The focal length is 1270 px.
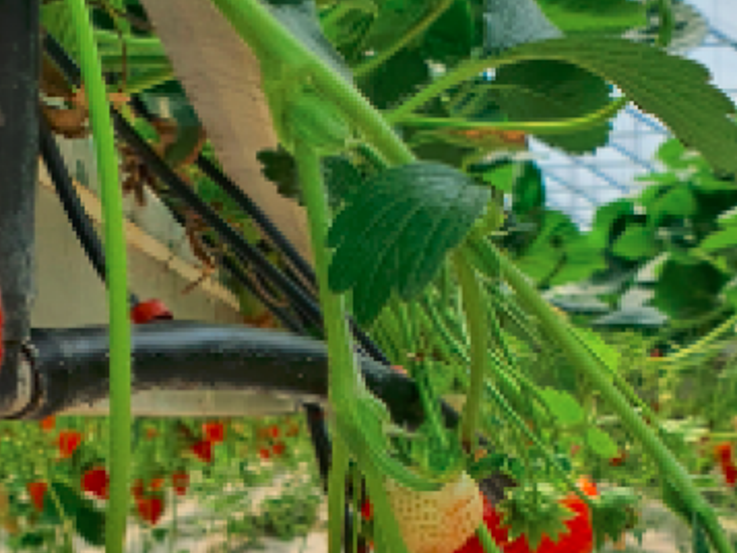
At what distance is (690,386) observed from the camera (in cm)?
516

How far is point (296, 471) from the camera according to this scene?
251 inches

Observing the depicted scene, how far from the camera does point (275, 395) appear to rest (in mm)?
389

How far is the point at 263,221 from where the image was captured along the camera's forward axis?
0.49m

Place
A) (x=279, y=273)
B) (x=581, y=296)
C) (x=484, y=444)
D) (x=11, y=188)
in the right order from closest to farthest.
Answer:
(x=11, y=188) < (x=279, y=273) < (x=484, y=444) < (x=581, y=296)

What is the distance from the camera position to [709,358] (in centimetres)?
336

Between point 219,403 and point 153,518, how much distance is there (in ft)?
5.23

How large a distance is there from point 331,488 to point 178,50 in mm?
116

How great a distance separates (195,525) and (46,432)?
64.8 inches

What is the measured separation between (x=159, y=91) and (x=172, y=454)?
270cm

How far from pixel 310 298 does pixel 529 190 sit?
1.28m

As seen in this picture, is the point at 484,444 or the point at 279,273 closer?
the point at 279,273

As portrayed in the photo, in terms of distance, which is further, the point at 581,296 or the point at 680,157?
the point at 680,157

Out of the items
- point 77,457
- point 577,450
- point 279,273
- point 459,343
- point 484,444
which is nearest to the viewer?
point 459,343

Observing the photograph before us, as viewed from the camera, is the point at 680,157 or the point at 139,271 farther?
the point at 680,157

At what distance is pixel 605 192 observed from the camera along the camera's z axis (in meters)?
12.0

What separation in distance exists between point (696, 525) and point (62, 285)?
1.79 feet

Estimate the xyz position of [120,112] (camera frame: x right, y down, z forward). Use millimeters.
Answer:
(-110, -73, 561)

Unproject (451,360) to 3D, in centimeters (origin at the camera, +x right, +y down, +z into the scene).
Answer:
(3, 3, 45)

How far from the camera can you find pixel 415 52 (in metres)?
0.70

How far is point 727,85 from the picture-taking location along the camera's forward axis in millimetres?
8424

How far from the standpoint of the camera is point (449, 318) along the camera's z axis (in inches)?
19.7

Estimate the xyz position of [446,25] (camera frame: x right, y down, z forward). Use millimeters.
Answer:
(41, -135, 705)
